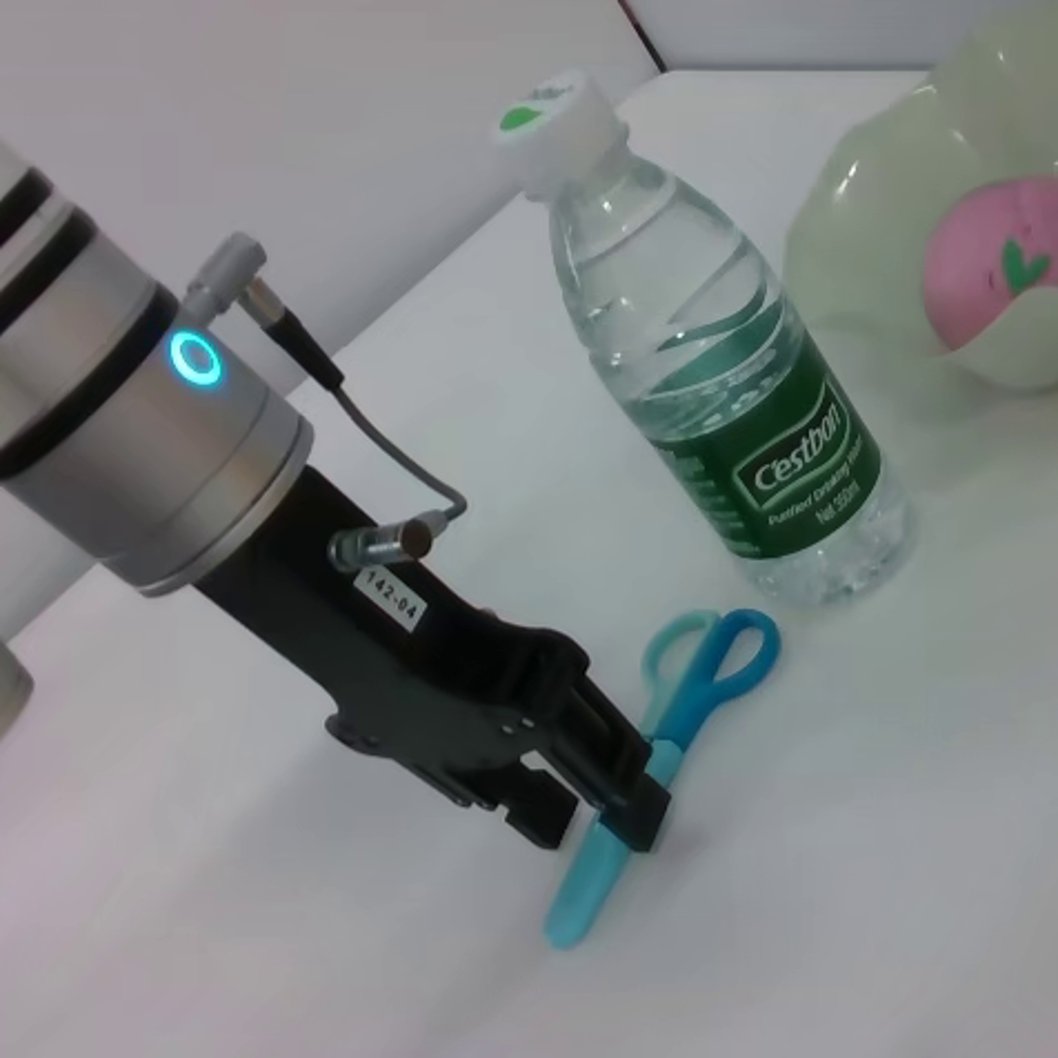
From the viewpoint of this photo, the blue scissors @ (670, 707) is 42.4 cm away.
To fit around the bottle @ (734, 414), the fingers should spread 5.5 cm.
The direct distance between the blue scissors @ (670, 707) and the bottle @ (734, 414) works out to 10.5 cm.
The longest visible dimension of the bottle @ (734, 414) is 17.9 cm.
